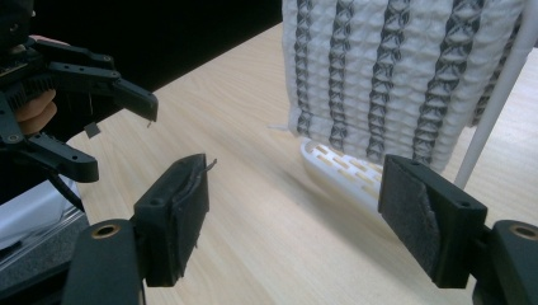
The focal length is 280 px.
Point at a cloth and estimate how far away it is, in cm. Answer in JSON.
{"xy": [392, 76], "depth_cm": 16.6}
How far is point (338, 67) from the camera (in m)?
0.19
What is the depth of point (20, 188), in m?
1.21
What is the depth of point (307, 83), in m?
0.22
